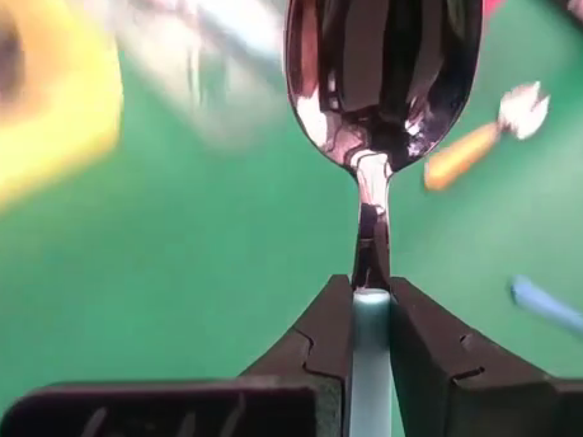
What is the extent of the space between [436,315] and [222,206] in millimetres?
243

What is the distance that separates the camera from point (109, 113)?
0.31 meters

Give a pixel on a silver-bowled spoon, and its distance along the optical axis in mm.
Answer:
(374, 66), 83 mm

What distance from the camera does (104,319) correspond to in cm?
25.7

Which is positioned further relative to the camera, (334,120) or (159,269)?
(159,269)

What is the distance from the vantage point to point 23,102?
0.31 metres

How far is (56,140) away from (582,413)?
0.33m

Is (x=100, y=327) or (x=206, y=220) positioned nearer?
(x=100, y=327)

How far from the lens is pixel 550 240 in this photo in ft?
1.20

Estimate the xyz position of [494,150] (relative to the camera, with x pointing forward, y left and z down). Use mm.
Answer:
(401, -207, -69)

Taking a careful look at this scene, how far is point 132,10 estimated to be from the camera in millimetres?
366

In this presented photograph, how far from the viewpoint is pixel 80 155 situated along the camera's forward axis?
0.30m

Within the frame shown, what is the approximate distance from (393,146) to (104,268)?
9.18 inches

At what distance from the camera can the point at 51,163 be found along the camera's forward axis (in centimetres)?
29.3

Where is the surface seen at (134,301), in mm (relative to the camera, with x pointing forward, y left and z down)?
(265, 97, 52)

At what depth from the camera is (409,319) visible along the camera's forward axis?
3.11 inches

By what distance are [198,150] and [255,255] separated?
0.310ft

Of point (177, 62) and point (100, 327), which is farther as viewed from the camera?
point (177, 62)
